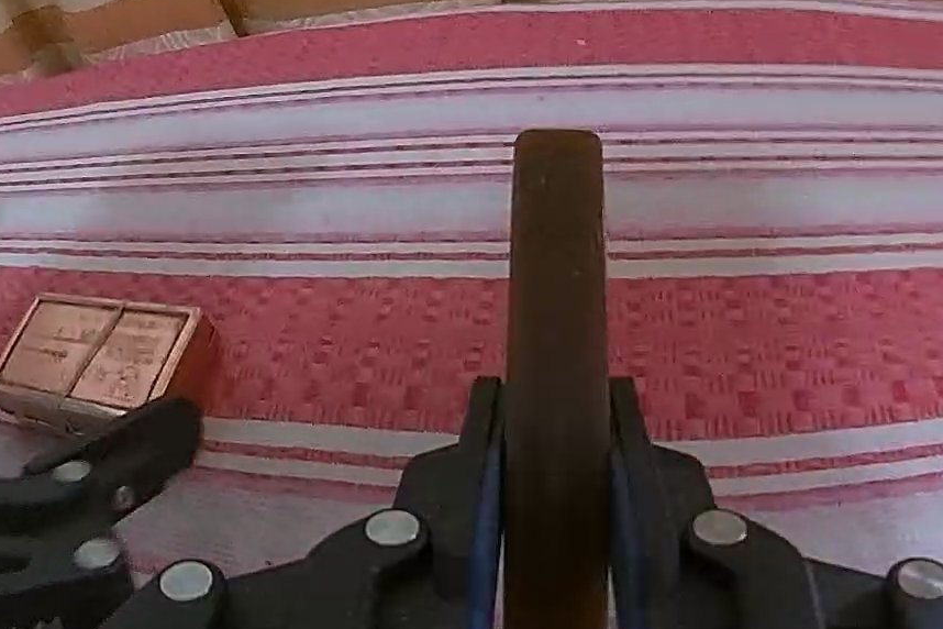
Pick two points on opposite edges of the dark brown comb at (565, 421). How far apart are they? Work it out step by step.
Real span ≈ 1.6 cm
Opposite edges: (502, 421), (610, 421)
Apparent span = 610 - 502 = 108 px
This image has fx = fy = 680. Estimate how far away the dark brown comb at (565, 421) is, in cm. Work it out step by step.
Distance from the camera = focal length * real span / apparent span = 680 * 1.6 / 108 = 10.1 cm
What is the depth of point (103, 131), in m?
0.28
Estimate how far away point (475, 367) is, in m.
0.17
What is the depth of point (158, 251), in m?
0.21
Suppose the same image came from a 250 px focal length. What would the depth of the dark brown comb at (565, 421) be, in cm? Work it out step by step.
Distance from the camera = focal length * real span / apparent span = 250 * 1.6 / 108 = 3.7 cm
